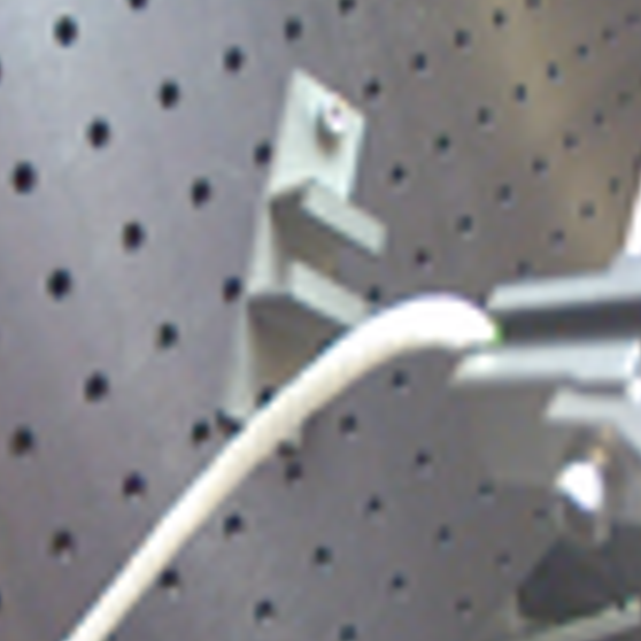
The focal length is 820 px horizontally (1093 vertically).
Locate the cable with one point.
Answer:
(204,513)

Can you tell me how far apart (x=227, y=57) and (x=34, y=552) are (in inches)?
5.21

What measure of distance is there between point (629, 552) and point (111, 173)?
0.940m

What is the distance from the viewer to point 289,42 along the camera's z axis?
26.5cm

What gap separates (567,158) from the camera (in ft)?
1.124

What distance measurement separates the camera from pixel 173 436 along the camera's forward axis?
0.239 meters

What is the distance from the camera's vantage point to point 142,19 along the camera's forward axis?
235 millimetres

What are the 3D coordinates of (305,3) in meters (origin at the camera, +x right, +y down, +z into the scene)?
(-0.005, -0.081, 0.268)

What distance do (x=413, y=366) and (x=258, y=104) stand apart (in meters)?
0.090

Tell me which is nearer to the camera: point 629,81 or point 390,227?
point 390,227

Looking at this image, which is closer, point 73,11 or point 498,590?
point 73,11

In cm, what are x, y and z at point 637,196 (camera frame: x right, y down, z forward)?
(15.3, -4.6, 37.2)

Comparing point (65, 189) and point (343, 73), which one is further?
point (343, 73)

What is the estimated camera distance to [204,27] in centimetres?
24.7

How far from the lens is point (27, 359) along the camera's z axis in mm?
214

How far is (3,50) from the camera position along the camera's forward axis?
211mm

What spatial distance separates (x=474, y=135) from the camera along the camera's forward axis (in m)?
0.311

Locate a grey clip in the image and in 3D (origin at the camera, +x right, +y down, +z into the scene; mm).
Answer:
(320, 204), at (0, -26, 239)
